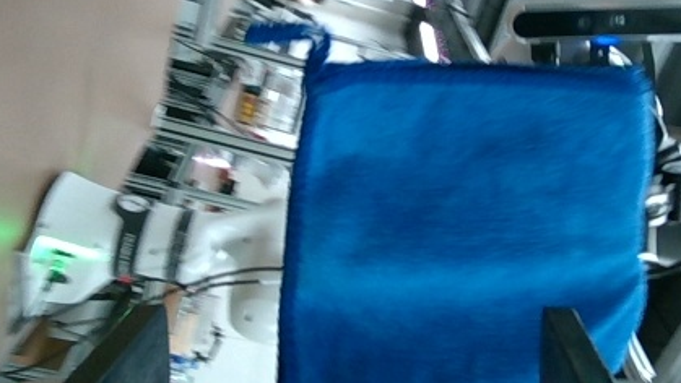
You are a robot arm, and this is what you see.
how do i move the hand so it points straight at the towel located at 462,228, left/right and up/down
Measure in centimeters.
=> 3.0 to the right and 2.3 up
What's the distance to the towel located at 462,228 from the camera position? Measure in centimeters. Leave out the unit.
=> 18.9
